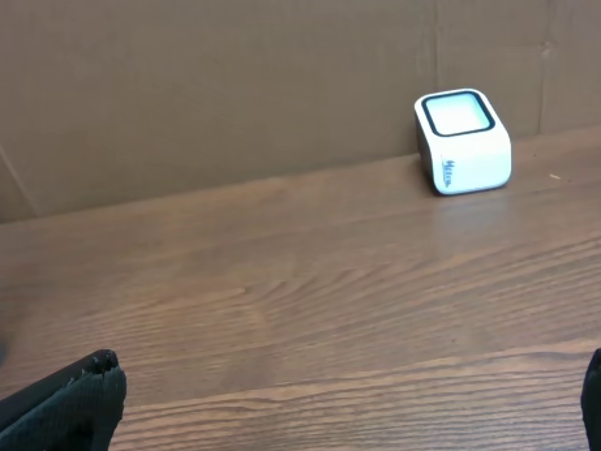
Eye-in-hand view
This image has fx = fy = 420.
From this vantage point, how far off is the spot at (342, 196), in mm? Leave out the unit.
533
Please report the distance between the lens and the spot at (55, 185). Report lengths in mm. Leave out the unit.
682
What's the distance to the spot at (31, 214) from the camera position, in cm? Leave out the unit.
71.3
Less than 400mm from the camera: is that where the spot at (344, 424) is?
yes
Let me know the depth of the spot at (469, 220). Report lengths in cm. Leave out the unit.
43.1
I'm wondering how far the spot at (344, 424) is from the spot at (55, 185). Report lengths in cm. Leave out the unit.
61.3
